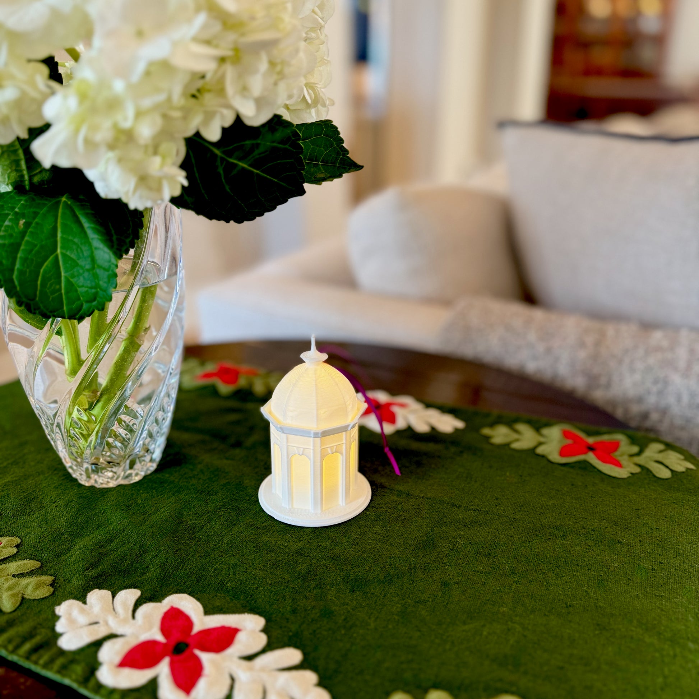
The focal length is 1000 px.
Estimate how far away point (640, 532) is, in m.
0.520
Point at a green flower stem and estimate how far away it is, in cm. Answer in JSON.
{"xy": [126, 351], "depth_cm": 52.5}
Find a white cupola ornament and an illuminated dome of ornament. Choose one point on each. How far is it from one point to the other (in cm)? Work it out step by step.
White cupola ornament: at (314, 447), depth ≈ 50.6 cm
Illuminated dome of ornament: at (314, 396), depth ≈ 50.4 cm
Offset in the image plane ≈ 2.6 cm
Depth offset = 50.6 - 50.4 = 0.2 cm
Distance = √(offset in the image plane² + depth offset²) = √(2.6² + 0.2²) = 2.6 cm
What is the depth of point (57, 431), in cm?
53.9
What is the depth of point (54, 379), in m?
0.526
